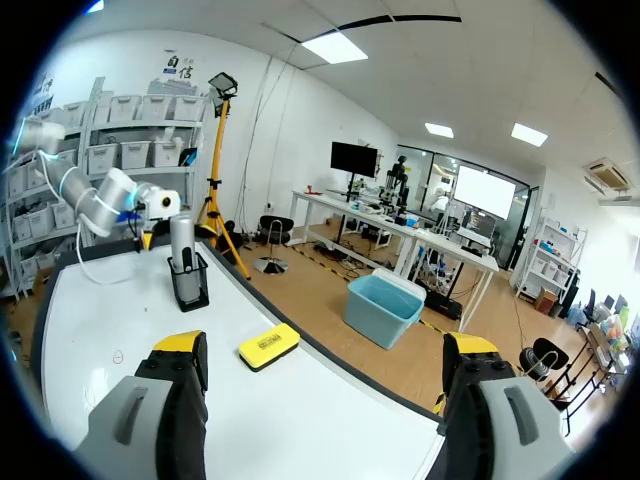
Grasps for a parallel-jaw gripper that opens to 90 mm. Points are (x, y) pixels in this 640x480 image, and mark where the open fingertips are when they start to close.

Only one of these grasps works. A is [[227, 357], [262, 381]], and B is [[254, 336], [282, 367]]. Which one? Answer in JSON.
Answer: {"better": "B", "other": "slips"}

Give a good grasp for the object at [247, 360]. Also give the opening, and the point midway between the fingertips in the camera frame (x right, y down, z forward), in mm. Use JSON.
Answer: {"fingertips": [[247, 339], [277, 371]], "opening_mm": 87, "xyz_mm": [-109, 189, 316]}

